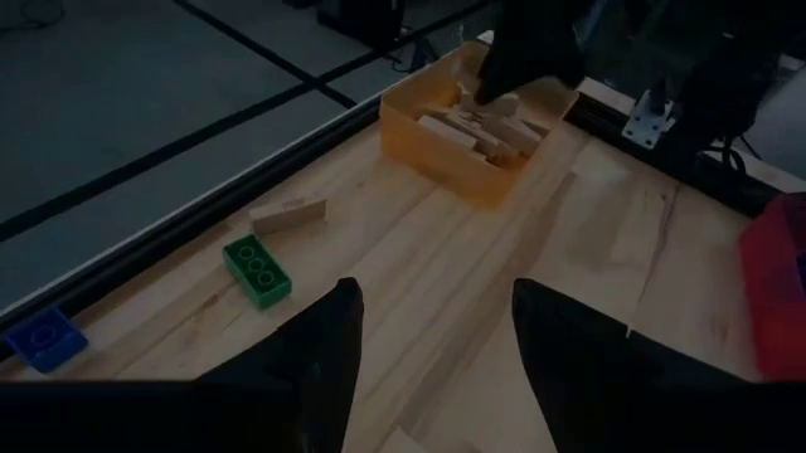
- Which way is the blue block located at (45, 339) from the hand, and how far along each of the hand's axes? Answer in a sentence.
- In the end effector's own frame, reaching the blue block located at (45, 339) takes a move of 10.5 inches left, 4.5 inches down and 5.7 inches forward.
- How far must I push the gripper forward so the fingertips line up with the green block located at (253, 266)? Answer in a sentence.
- The along-axis distance from the fingertips to the green block located at (253, 266) works out to 9.0 inches.
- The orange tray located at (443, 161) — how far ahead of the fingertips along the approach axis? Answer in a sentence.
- Only counting the approach direction, the orange tray is forward of the fingertip plane by 14.7 inches.
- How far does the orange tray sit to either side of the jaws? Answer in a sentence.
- To be in line with the orange tray, the fingertips should slide 1.3 inches right.
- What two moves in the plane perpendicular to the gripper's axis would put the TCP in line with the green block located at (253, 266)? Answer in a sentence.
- Aligning the claw with the green block located at (253, 266) in the tool frame takes 5.7 inches left and 3.8 inches down.
